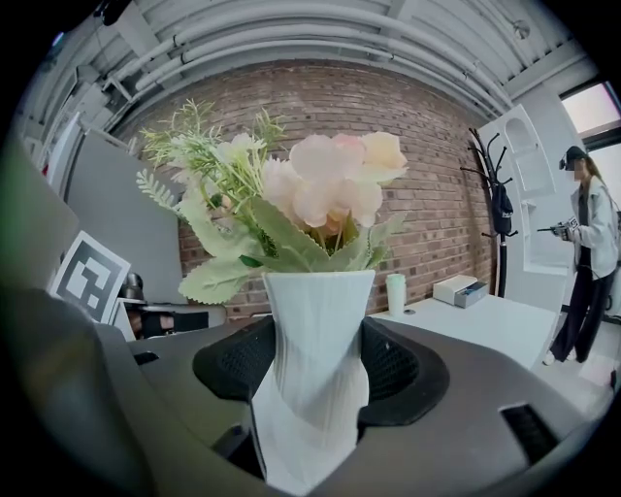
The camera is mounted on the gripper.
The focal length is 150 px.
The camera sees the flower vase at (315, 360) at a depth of 7.5 centimetres.
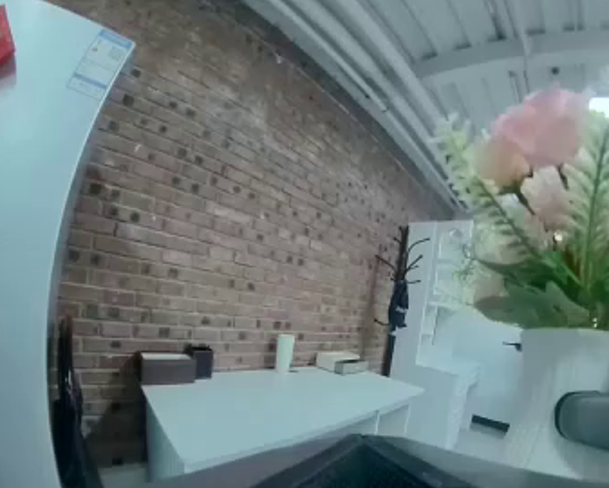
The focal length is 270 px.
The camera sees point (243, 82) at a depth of 128.7 centimetres.
